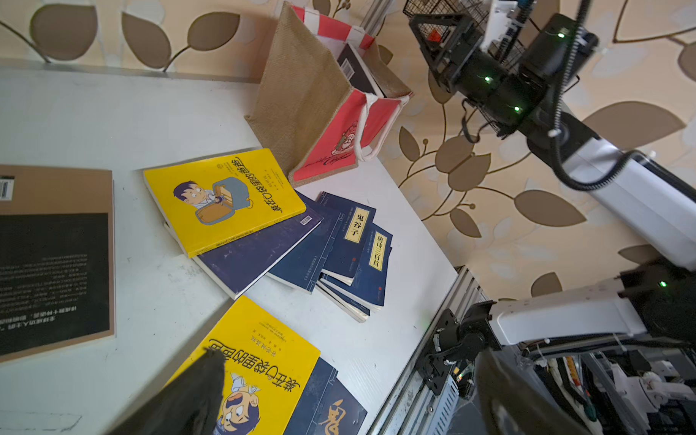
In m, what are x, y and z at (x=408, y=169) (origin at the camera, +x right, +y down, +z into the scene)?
(0.202, -0.149, 0.838)

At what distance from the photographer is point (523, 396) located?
0.230ft

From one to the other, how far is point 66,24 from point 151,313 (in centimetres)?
43.9

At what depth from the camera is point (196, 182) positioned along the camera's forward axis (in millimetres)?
408

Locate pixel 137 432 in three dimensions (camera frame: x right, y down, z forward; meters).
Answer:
(-0.049, 0.047, 0.059)

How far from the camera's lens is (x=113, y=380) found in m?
0.28

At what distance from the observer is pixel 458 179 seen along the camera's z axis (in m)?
0.75

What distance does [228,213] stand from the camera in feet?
1.33

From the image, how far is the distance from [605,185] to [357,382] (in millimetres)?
448

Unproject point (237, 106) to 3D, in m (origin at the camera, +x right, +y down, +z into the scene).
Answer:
(-0.248, -0.233, 0.576)

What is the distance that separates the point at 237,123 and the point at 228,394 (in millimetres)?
470

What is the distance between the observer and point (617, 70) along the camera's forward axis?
499 mm

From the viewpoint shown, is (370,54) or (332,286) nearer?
(332,286)

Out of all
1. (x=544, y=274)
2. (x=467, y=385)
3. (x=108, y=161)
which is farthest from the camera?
(x=544, y=274)

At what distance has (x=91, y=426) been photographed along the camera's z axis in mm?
251

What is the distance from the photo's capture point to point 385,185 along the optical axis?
756 mm

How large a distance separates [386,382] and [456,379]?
0.20 metres

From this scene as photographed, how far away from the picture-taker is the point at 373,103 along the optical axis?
45.2cm

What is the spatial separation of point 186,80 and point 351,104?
14.24 inches

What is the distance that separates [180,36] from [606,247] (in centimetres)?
101.4

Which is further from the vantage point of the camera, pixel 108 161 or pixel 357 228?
pixel 357 228

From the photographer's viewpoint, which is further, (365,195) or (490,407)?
(365,195)

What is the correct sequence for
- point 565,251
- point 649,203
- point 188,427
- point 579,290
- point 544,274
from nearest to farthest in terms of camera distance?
point 188,427 → point 649,203 → point 579,290 → point 565,251 → point 544,274
